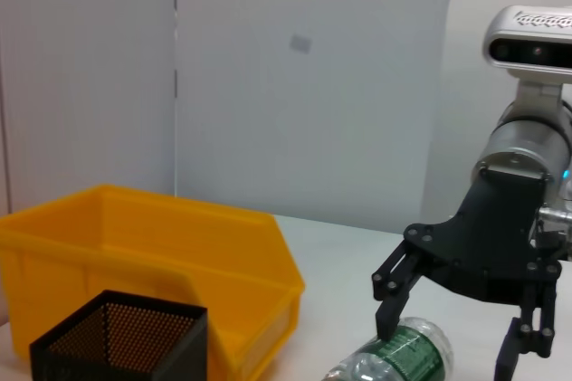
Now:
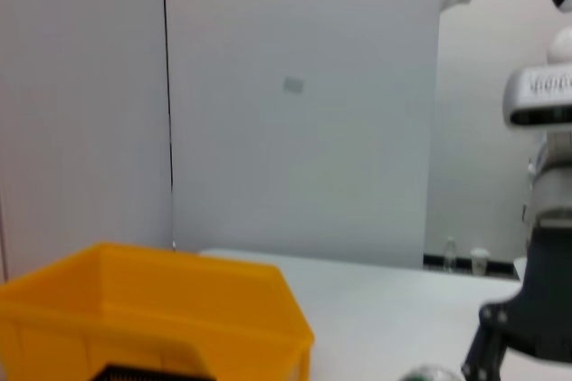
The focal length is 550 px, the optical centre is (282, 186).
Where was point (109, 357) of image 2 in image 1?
[106, 286]
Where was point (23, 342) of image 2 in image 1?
[24, 270]
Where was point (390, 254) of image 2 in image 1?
[386, 219]
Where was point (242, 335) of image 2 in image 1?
[235, 279]
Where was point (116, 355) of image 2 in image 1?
[113, 285]
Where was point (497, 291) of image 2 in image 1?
hidden
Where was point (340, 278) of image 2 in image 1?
[335, 238]
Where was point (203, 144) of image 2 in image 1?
[208, 99]
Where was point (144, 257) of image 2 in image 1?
[144, 200]
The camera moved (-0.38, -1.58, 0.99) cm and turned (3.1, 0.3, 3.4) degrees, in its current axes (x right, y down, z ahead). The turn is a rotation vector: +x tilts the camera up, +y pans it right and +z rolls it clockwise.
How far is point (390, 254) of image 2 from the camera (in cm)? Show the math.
Match in image 1: (386, 219)
Lens distortion: small
Corrected for the turn = (386, 219) rotated by (-3.1, -0.3, -3.4) degrees = (386, 243)
Disparity in y = 243 - 254 = -11 px
Pixels from centre = 243 - 186 = 57 px
Depth = (focal length * move down - pixels from centre * move ahead) / disparity = (550 * (-1.58) - 57 * 0.99) / (-11) = (-869 - 56.43) / (-11) = -925.43 / (-11) = 84.1 cm
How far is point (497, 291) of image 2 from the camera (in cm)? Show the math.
Match in image 1: hidden, so can't triangulate
Estimated depth: about 70.5 cm
